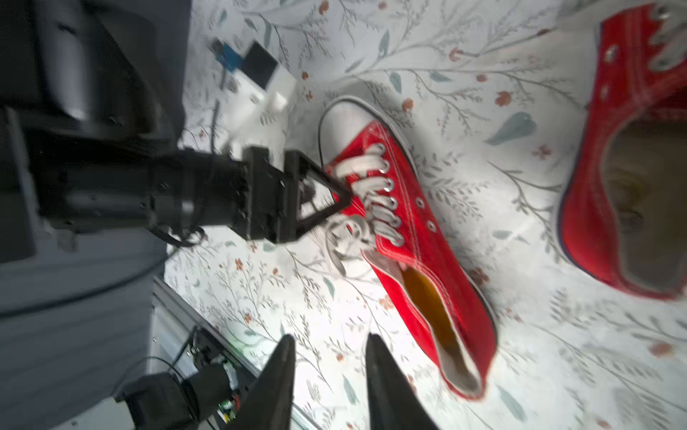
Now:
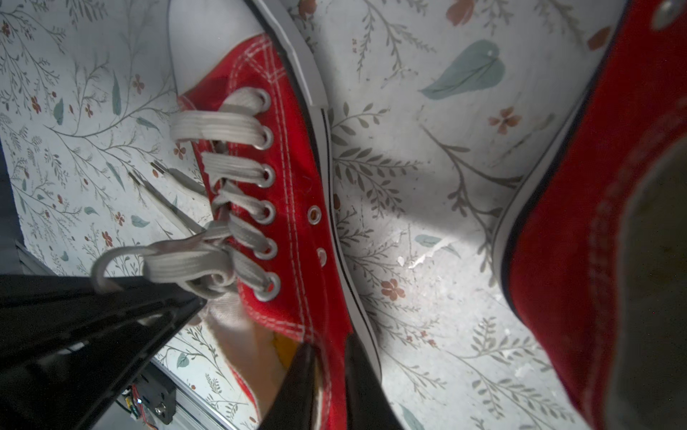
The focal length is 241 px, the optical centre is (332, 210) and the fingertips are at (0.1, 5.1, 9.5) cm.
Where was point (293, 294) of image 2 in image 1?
[411, 245]
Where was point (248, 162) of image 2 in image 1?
[379, 179]
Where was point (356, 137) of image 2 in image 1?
[442, 172]
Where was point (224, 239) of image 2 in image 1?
[371, 219]
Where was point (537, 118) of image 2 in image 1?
[564, 148]
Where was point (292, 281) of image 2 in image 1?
[410, 238]
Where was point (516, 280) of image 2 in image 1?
[568, 235]
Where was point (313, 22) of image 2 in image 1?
[411, 112]
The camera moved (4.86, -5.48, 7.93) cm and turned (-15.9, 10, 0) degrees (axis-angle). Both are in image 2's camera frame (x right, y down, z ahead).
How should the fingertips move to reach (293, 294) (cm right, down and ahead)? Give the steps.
Same point in image 1: (411, 245)
Lens distortion: small
With the camera's turn undone = (411, 245) rotated by (15.9, -10, 0) degrees = (366, 177)
Parallax in y = 177 - 294 = -117 px
Pixels from centre = 177 - 210 = -33 px
Depth = (focal length · move down - pixels from centre · move ahead) / parallax = (241 · (-5.48) - (-33) · 7.93) / (-117) = (-1320.68 - (-261.69)) / (-117) = -1058.99 / (-117) = 9.1 cm
Right of the camera ≈ -1.5 cm
Down from the camera ≈ 2.9 cm
From the fingertips = (right, down, depth) - fingertips = (-1.5, 2.9, 9.1) - (0.1, 5.1, 9.5) = (-1.6, -2.2, -0.4) cm
Would closing now pinch that exact spot? no
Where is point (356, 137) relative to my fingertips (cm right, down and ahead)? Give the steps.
Same point in image 1: (442, 172)
Lens distortion: small
With the camera's turn undone = (442, 172) rotated by (15.9, -10, 0) degrees = (401, 103)
Parallax in x = 401 - 356 = 45 px
Pixels from centre = 401 - 332 = 69 px
Depth = (focal length · move right - pixels from centre · move ahead) / parallax = (241 · 4.86 - 69 · 7.93) / 45 = (1171.26 - 547.17) / 45 = 624.09 / 45 = 13.9 cm
Right of the camera ≈ 1.3 cm
Down from the camera ≈ -3.9 cm
From the fingertips = (right, down, depth) - fingertips = (1.3, -3.9, 13.9) - (0.1, 5.1, 9.5) = (1.2, -9.0, 4.4) cm
Would closing now pinch that exact spot? no
